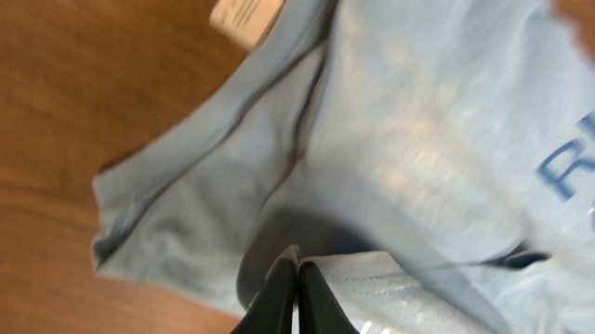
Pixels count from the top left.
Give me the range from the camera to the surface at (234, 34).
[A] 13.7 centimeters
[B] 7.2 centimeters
A
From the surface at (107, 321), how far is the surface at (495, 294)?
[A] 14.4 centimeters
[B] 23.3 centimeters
B
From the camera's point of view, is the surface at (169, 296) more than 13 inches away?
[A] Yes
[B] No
B
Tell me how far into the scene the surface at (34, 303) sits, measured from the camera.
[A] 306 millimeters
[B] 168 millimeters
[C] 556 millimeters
B
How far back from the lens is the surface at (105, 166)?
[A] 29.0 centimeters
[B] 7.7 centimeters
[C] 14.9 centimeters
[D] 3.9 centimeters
C
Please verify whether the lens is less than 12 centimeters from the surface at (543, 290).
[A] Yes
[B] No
B
